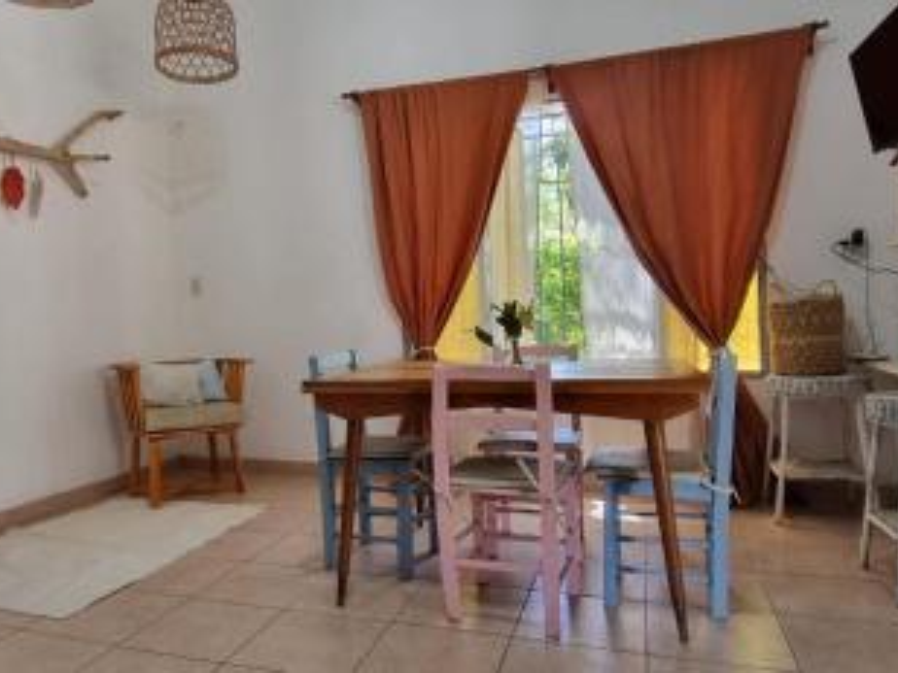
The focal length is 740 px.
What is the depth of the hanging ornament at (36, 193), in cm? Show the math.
Endpoints: (38, 169), (33, 218)
True span ~ 24.9 cm
Apparent span = sqrt((38 - 33)**2 + (218 - 169)**2) = 49 px
Depth = focal length * true span / apparent span = 740 * 24.9 / 49 = 376.0 cm
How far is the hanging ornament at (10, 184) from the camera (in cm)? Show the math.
Endpoints: (12, 157), (12, 210)
True span ~ 25.8 cm
Apparent span = 210 - 157 = 53 px
Depth = focal length * true span / apparent span = 740 * 25.8 / 53 = 360.2 cm
